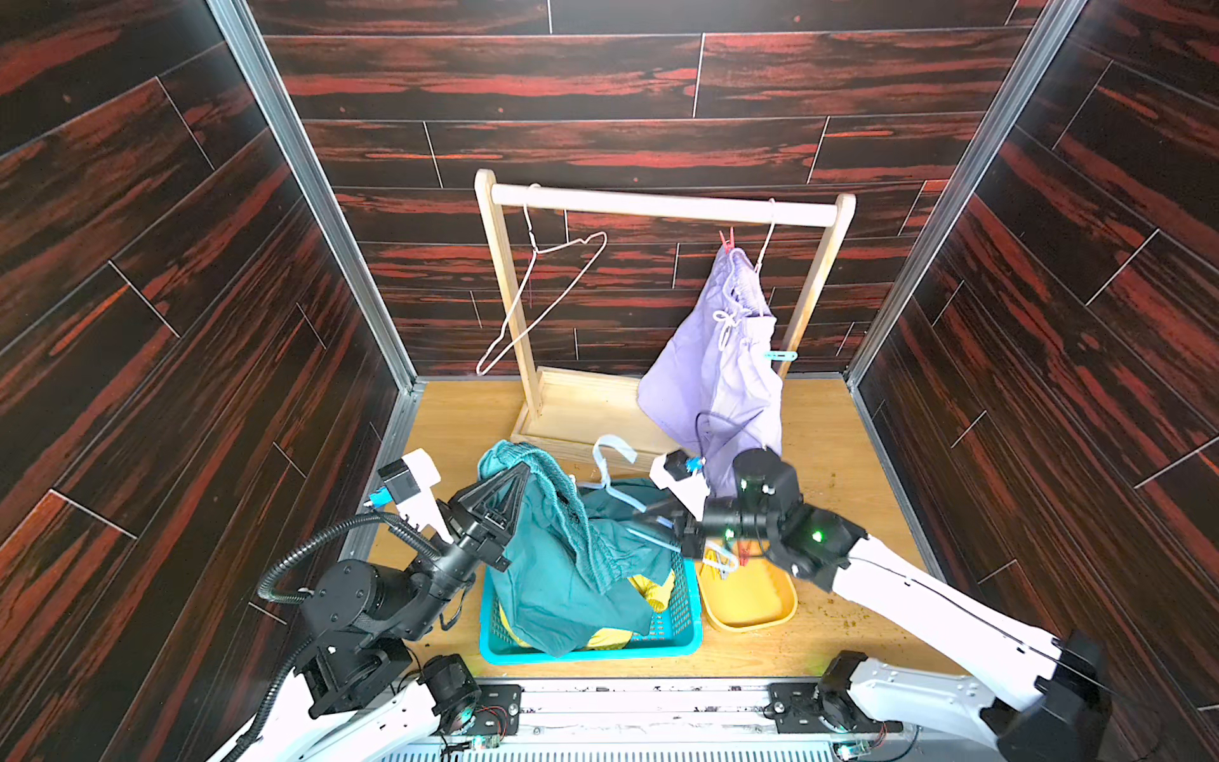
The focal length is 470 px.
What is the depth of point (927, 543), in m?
0.99
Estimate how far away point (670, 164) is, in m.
0.84
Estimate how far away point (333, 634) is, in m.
0.39
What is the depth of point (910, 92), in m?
0.76
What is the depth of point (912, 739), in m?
0.72
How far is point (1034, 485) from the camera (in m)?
0.73
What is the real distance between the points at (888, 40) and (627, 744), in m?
1.15
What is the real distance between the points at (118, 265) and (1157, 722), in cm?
135.2
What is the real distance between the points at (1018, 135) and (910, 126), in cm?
16.6
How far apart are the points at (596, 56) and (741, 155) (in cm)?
29.0
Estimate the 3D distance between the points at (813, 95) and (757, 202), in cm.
25.9
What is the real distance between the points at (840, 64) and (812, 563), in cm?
75.1
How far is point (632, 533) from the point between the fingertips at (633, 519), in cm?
5.8
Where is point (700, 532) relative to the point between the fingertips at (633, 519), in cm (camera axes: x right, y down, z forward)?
8.4, 0.4, -6.3
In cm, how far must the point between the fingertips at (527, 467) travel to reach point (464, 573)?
12.5
